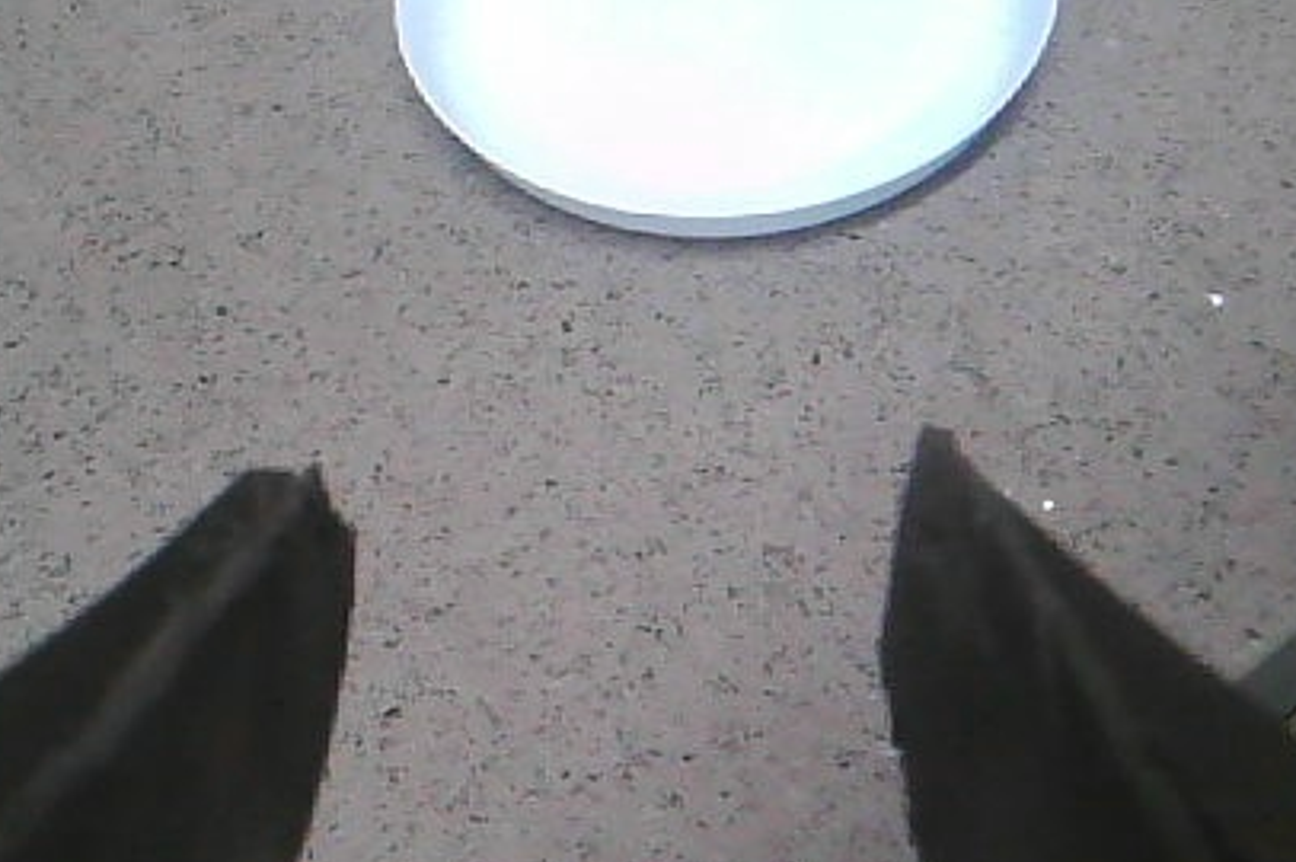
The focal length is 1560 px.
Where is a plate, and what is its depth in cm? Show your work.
Pixel: (713, 1)
Endpoints: (397, 3), (1054, 3)
Apparent span = 1054 - 397 = 657 px
True span ≈ 18.1 cm
Depth = focal length × true span / apparent span = 1560 × 18.1 / 657 = 43.0 cm
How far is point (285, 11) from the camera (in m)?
0.471
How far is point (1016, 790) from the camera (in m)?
0.095
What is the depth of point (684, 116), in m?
0.423
